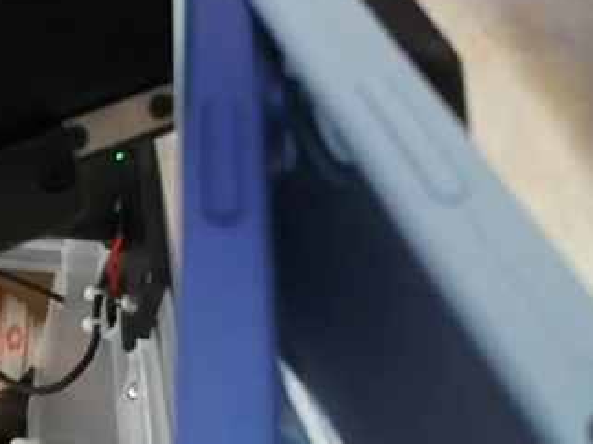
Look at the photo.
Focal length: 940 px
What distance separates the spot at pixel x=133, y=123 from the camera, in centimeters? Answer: It's 18.8 centimeters away.
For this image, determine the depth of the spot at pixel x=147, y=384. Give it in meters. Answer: Depth: 0.473 meters.
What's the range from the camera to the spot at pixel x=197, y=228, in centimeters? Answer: The depth is 7.7 centimeters.
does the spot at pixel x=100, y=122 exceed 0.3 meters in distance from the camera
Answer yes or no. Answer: no
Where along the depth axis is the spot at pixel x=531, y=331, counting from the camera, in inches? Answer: 2.8 inches, roughly.
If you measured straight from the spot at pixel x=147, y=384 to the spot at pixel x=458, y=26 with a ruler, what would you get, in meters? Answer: I get 0.305 meters.
